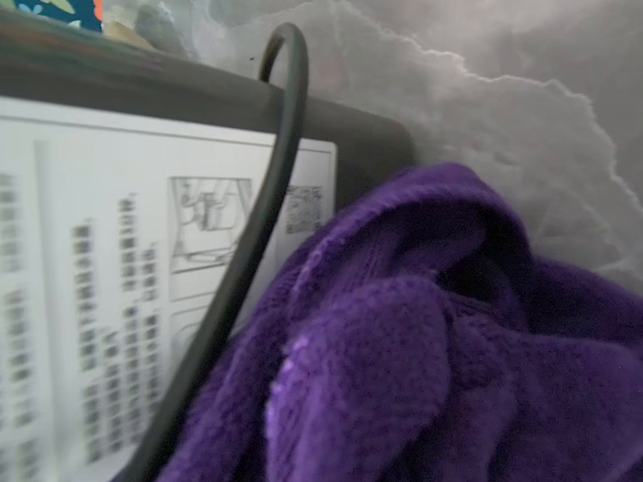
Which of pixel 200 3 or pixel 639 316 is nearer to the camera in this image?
pixel 639 316

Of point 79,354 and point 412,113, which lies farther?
point 412,113

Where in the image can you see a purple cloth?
(427, 367)

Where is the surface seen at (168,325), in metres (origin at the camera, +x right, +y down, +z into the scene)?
(-0.034, 0.018, 0.091)

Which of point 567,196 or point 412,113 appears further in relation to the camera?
point 412,113

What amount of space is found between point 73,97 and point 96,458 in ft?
0.227

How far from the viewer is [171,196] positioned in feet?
0.285

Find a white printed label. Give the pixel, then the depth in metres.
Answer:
(1, 282), 0.073 metres

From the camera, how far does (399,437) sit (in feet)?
0.182

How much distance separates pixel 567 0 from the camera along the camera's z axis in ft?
0.359

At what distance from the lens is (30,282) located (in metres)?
0.075

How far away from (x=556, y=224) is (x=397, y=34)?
10.4 cm

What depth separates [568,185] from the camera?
11.2 cm

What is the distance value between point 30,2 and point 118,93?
23.46 inches

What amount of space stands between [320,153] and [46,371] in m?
0.080

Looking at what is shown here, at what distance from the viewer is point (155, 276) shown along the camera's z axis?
0.088 meters

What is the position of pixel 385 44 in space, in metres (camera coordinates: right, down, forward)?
(0.031, -0.085, 0.167)

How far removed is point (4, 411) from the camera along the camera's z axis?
0.252ft

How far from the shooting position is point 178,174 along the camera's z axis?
0.087m
